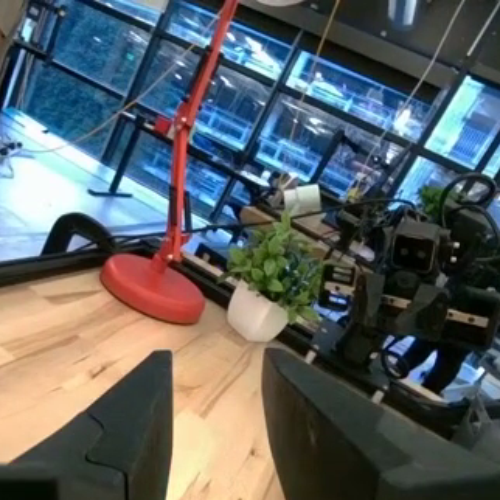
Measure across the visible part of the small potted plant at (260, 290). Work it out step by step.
True span: about 13.9 cm
Opposite edges: (229, 309), (316, 258)
Span in pixels = sqrt((316 - 229)^2 + (309 - 258)^2) = 101 px
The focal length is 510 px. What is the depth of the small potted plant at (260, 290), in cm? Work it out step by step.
Distance = focal length * true span / span in pixels = 510 * 13.9 / 101 = 70.2 cm
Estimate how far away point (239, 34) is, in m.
4.408
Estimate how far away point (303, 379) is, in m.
0.088
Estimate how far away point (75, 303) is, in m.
0.571
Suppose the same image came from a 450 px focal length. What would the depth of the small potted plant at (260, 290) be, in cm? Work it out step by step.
Distance = focal length * true span / span in pixels = 450 * 13.9 / 101 = 61.9 cm
